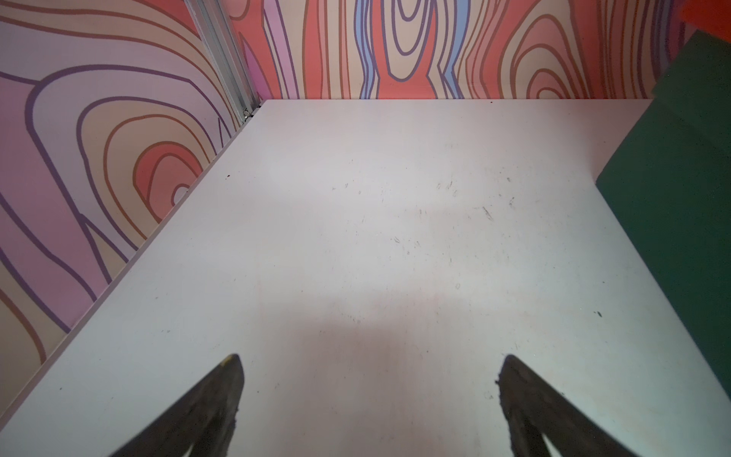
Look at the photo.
Give me the depth of the point at column 357, row 307.
A) 7.3 in B) 12.3 in
Answer:
A
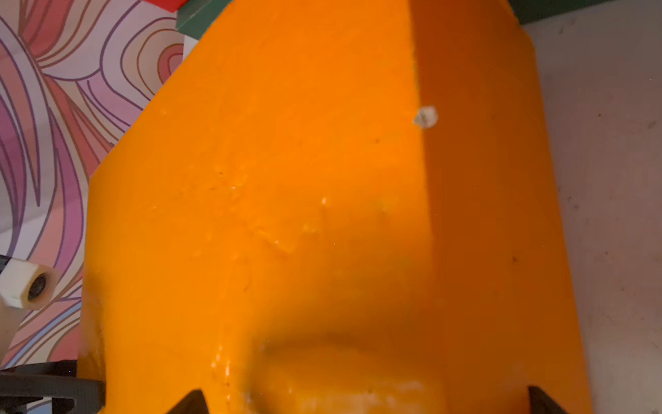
Give me the depth of the point at column 238, row 103.
A) 5.1 in B) 3.6 in C) 2.5 in
Answer:
A
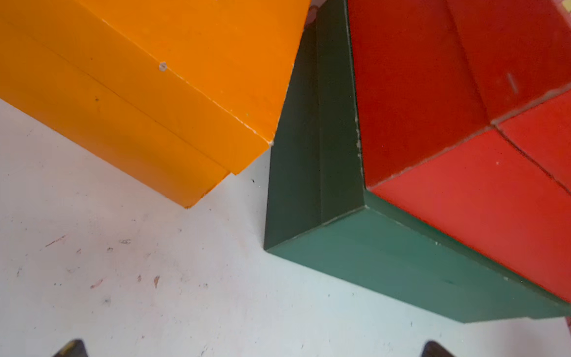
Give me the depth of the point at column 330, row 224.
A) 9.6 in B) 15.5 in C) 25.0 in
Answer:
A
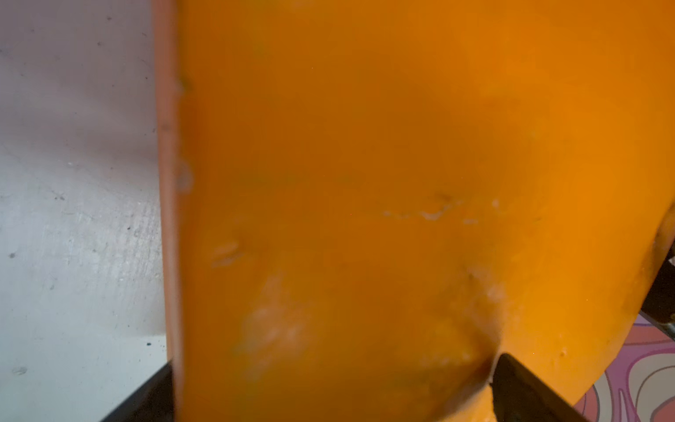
Give me the depth of the point at column 602, row 134.
A) 3.4 in B) 1.8 in
Answer:
A
